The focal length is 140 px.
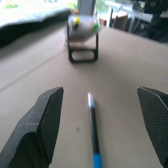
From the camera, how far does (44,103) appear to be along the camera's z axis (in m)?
0.07

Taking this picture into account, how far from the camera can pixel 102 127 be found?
210 millimetres

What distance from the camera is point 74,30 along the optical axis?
0.29 m

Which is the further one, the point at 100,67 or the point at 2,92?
the point at 100,67

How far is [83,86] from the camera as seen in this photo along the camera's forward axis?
281 millimetres

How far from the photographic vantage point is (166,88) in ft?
1.01

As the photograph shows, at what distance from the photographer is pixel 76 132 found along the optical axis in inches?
7.82

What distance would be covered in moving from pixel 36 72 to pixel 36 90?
56mm

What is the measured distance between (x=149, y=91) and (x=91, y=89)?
19.1 cm

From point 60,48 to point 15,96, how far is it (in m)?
0.21

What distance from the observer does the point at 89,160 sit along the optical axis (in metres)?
0.17

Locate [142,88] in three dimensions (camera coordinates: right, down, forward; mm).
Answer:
(42, 3, 97)

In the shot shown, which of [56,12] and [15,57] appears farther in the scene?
[56,12]

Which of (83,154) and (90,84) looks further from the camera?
(90,84)

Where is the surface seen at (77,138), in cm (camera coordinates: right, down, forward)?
(-0.9, 7.6, 19.2)

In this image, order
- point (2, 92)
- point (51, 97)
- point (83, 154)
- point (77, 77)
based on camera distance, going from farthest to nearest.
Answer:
point (77, 77), point (2, 92), point (83, 154), point (51, 97)

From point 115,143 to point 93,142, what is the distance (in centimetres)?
3.2

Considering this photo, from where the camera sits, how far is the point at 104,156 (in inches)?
6.93

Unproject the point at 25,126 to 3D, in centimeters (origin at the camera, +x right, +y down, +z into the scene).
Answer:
(-2.6, 1.9, 6.1)

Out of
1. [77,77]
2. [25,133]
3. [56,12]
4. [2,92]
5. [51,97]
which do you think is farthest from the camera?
[56,12]

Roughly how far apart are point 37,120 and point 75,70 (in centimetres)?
26.5

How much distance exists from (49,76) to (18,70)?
0.07 metres

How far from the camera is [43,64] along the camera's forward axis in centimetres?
32.3
